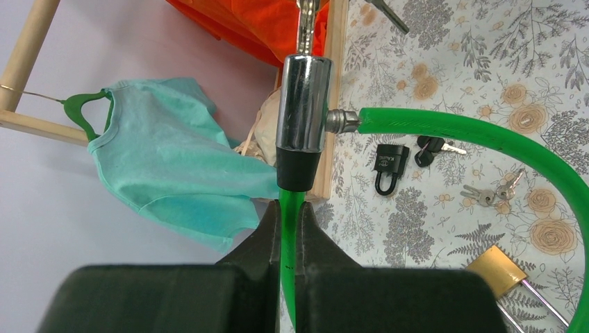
Would you say the spot at (x=466, y=112) sits under 230 mm away from the camera? (yes/no) -> No
quick check: the spot at (x=48, y=92) or the spot at (x=519, y=117) closer to cam? -> The spot at (x=519, y=117), it seems.
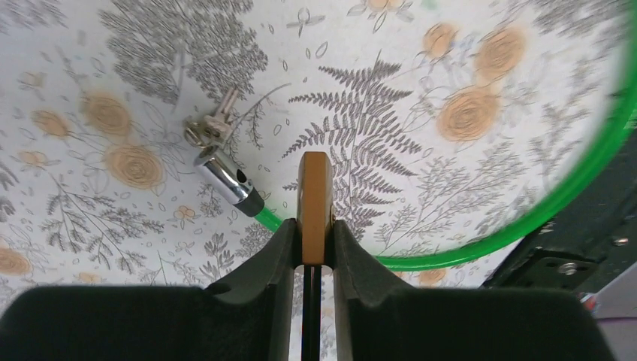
Would you say the spot at (x=362, y=283) sits under 110 mm away from the camera? (yes/no) -> Yes
quick check: the spot at (x=453, y=345) or the spot at (x=202, y=202) closer to cam? -> The spot at (x=453, y=345), it seems.
